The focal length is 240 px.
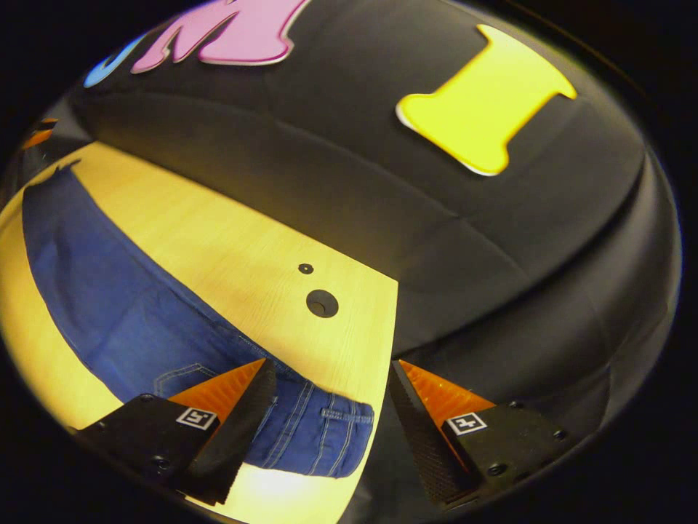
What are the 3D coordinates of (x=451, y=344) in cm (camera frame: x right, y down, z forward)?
(24.0, 21.4, 47.3)

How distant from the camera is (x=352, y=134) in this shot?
23.0cm

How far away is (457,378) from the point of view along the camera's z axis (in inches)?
16.14

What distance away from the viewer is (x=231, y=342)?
0.231 metres

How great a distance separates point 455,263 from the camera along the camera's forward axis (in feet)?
1.213

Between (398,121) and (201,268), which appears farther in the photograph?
(201,268)

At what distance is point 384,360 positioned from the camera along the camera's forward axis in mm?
313

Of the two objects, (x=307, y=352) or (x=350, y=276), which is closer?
(x=307, y=352)

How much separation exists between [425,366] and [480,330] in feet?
0.538

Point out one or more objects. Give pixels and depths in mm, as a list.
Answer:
- waist (317, 436): 184 mm
- pale wood-grain bench (244, 247): 349 mm

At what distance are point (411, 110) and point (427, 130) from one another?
1.20 inches

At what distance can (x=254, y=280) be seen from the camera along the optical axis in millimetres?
315

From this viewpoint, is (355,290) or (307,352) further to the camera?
(355,290)

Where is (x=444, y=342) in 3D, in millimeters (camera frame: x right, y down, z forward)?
(231, 214, 491)

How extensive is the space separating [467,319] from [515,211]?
299 millimetres

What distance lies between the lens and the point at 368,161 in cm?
25.5

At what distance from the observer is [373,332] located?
13.57 inches

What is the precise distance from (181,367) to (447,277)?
16.99 inches
